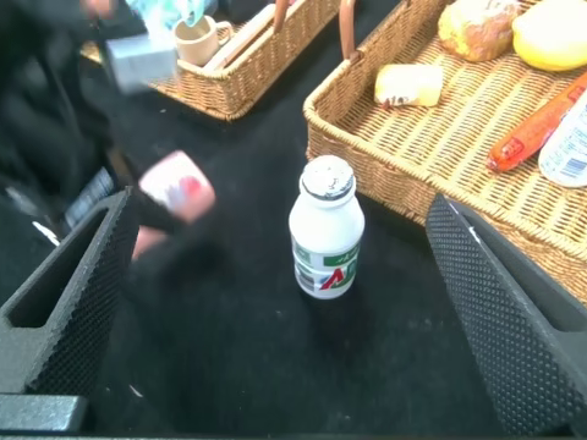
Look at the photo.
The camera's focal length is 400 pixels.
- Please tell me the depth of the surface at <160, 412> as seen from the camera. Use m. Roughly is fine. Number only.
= 0.31
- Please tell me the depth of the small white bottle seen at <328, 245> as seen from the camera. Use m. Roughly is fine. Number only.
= 0.26
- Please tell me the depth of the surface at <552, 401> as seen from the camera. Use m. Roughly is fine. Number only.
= 0.07
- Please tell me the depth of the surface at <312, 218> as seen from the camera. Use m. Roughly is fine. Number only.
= 0.26
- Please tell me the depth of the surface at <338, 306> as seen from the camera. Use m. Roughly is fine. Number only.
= 0.34
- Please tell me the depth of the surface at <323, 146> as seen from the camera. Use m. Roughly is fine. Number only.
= 0.39
